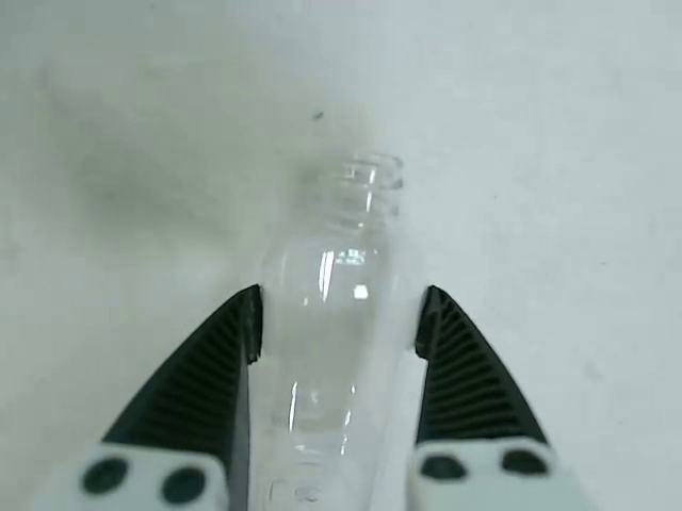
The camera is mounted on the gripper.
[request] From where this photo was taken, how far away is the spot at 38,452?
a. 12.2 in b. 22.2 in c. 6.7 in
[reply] c
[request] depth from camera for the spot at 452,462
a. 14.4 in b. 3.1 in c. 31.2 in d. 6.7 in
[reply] b
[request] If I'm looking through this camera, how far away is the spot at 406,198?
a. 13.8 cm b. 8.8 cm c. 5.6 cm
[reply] a
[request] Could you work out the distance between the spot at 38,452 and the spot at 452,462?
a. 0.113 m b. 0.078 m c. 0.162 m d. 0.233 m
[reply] c
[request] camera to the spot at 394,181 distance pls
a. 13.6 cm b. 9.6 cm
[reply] a
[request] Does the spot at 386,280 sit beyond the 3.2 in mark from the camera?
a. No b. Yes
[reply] b
